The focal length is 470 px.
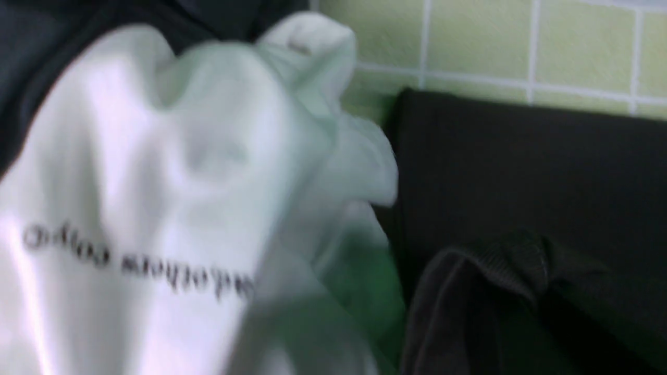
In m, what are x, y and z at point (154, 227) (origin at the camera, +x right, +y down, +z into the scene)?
(-0.038, 0.007, 0.100)

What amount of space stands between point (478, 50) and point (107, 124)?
0.156 m

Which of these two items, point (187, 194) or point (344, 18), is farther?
point (344, 18)

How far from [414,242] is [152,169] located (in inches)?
4.65

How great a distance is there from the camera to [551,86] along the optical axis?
0.204 m

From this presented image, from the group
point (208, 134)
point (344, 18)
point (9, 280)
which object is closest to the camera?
point (9, 280)

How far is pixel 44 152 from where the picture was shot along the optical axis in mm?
96

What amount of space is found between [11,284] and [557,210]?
0.189 meters

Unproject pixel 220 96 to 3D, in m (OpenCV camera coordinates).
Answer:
(-0.026, -0.022, 0.107)

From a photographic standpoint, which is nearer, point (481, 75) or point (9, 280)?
point (9, 280)

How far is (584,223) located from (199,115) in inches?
6.57

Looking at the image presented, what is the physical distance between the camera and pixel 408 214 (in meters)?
0.194

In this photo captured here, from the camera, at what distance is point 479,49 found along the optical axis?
0.203m

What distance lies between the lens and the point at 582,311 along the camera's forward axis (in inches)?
3.51

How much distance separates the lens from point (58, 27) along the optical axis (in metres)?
0.105

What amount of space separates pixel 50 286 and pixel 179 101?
45 mm

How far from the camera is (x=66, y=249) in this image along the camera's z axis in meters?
0.091

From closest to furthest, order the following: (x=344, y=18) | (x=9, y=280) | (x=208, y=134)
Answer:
(x=9, y=280) < (x=208, y=134) < (x=344, y=18)

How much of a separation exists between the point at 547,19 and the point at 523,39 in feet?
0.042

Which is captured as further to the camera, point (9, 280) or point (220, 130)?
point (220, 130)

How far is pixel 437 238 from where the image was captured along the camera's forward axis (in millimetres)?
194

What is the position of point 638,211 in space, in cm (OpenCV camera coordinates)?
(12.9, 0.8, 20.1)

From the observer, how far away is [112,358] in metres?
0.090
